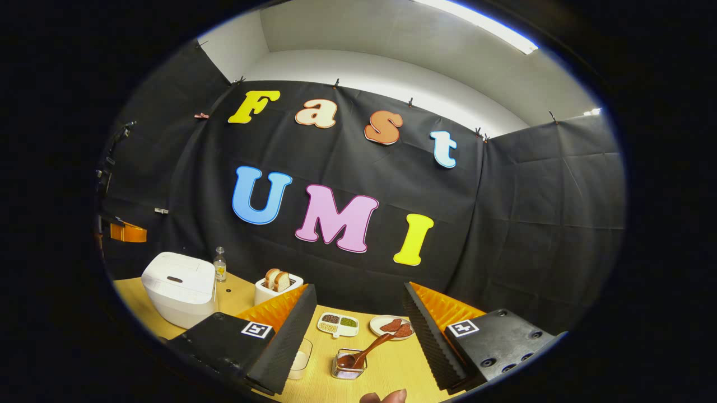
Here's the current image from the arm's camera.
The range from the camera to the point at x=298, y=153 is 87.1 cm.
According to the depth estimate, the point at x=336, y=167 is 88.3 cm from the camera.
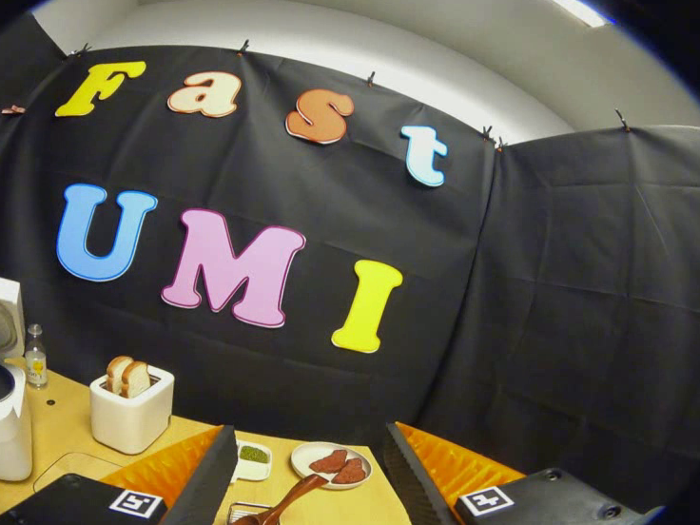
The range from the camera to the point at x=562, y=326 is 71.5 cm.
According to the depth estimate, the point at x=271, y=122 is 85.7 cm from the camera.
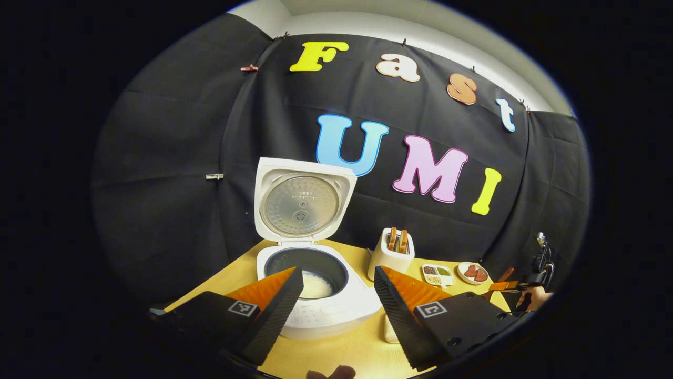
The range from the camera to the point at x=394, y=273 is 12.1 cm.
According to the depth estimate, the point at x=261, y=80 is 67.1 cm from the camera.
